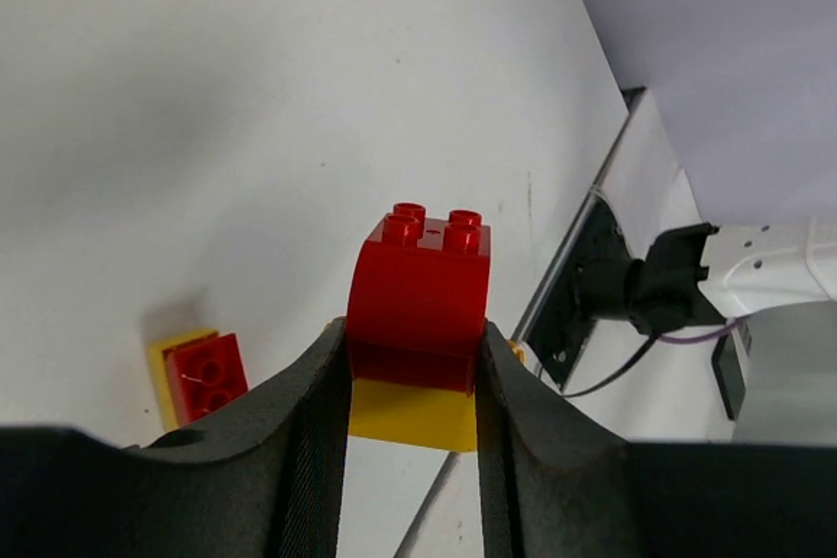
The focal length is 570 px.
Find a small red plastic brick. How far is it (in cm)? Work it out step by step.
Pixel: (206, 380)
Endpoints: (170, 388), (243, 370)
Apparent size = sqrt((243 - 170)**2 + (388 - 370)**2) = 75 px
Actual size ~ 3.5 cm
Depth = focal length * actual size / apparent size = 570 * 3.5 / 75 = 26.6 cm
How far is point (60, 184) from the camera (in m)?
0.264
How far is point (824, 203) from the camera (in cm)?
70.9
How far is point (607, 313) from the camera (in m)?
0.557
